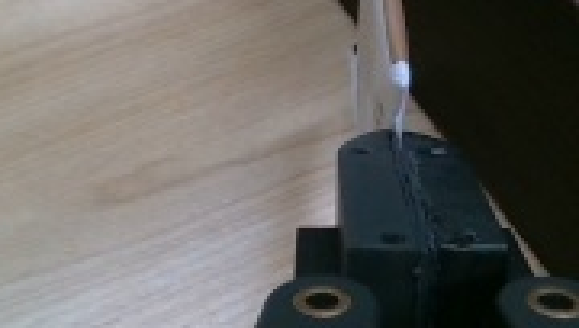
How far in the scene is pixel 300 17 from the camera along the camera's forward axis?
0.196m

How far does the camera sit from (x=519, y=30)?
0.469ft

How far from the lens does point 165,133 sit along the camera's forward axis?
17.2cm

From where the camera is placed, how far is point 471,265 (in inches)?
3.07

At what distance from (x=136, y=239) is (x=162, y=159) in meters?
0.021

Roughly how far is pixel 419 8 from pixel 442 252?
0.344ft

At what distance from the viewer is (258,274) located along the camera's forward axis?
15.9cm

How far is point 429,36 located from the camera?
0.559 feet

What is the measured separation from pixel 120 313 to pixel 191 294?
15mm

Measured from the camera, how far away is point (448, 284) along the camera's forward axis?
0.257 ft

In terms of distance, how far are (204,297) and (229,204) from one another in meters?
0.023

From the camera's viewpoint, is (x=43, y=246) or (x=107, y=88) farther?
(x=107, y=88)

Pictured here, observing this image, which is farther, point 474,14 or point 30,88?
point 30,88

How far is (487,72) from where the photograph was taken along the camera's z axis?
0.516 feet

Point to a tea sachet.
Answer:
(384, 30)

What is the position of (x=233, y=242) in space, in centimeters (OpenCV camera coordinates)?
(-1.3, 1.8, 16.2)

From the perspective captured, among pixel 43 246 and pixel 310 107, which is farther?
pixel 310 107

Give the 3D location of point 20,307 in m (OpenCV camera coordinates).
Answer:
(-0.055, 0.030, 0.148)
